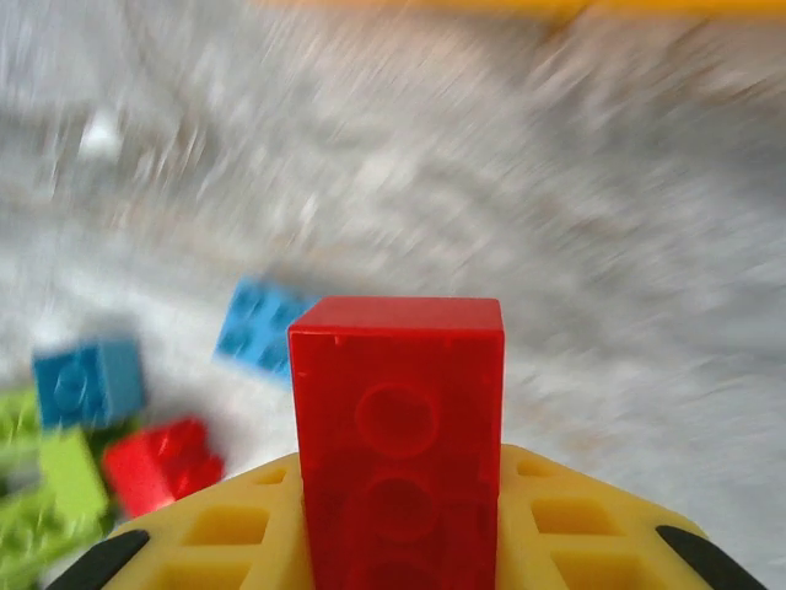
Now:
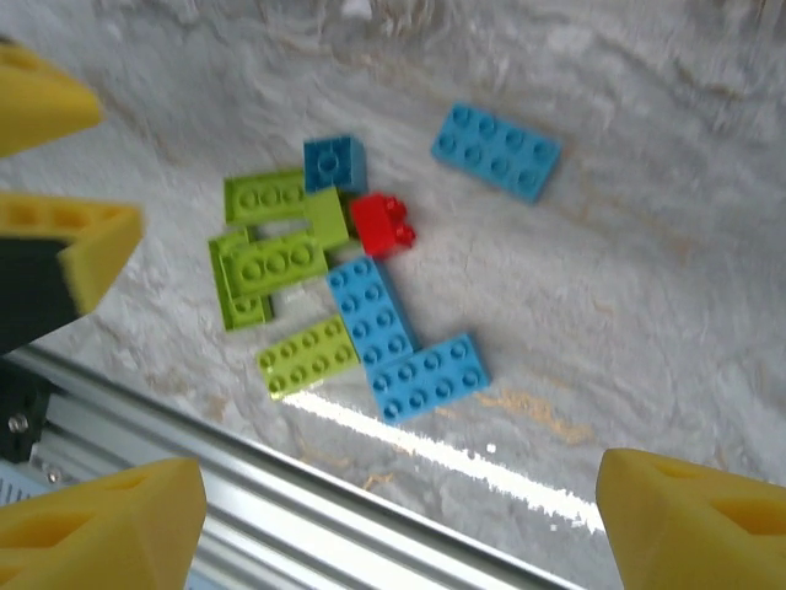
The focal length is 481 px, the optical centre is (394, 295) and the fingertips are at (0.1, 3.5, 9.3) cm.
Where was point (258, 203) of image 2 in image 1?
out of view
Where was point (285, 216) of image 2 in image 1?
[28, 458]
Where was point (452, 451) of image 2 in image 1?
out of view
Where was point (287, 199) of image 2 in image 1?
[31, 429]
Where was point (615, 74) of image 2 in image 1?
[456, 213]
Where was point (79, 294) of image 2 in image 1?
out of view
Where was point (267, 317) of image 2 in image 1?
out of view
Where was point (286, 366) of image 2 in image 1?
out of view
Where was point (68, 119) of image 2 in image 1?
out of view
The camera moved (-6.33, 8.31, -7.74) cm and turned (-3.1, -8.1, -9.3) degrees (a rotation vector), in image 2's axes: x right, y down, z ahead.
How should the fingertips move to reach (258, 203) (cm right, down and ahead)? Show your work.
Same point in image 1: out of view, so can't triangulate
Depth ≈ 31.1 cm
Right of the camera = (x − centre x) × depth / focal length = (258 − 394) × 31.1 / 481 = -8.8 cm
Down from the camera = (y − centre y) × depth / focal length = (203 − 295) × 31.1 / 481 = -5.9 cm
From the fingertips = (right, down, depth) − fingertips = (-8.8, -5.9, 31.1) − (0.1, 3.5, 9.3) = (-8.9, -9.4, 21.8) cm
Between the fingers? no
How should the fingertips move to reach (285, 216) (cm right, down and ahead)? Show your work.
Same point in image 1: (28, 458)
Lens distortion: small
Without the rotation = (28, 458) rotated by (3.1, 8.1, 9.3) degrees = (112, 367)
Disparity in x = 112 − 285 = -173 px
Pixels from centre = 112 − 394 = -282 px
Depth = (focal length × move right − pixels from centre × move ahead) / disparity = (481 × (-6.33) − (-282) × (-7.74)) / (-173) = (-3044.73 − 2182.68) / (-173) = -5227.41 / (-173) = 30.2 cm
Right of the camera = (x − centre x) × depth / focal length = (285 − 394) × 30.2 / 481 = -6.8 cm
Down from the camera = (y − centre y) × depth / focal length = (216 − 295) × 30.2 / 481 = -5.0 cm
From the fingertips = (right, down, depth) − fingertips = (-6.8, -5.0, 30.2) − (0.1, 3.5, 9.3) = (-6.9, -8.5, 20.9) cm
Between the fingers? no
